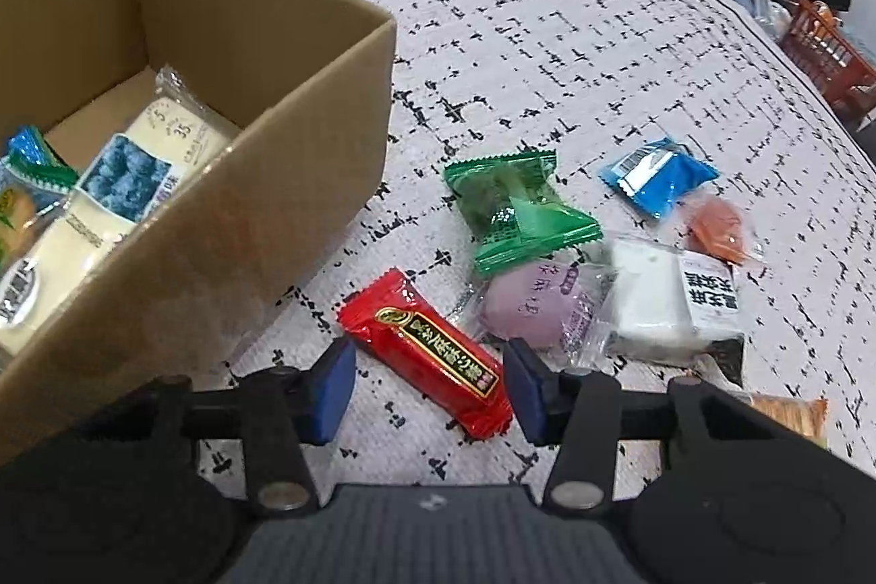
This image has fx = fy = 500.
Q1. Would rotating the camera to the left push the patterned bed cover at (571, 16) further from the centre of view?
A1. yes

Q2. If this photo were rotated 180 degrees, would the patterned bed cover at (571, 16) end up right of centre?
A2. no

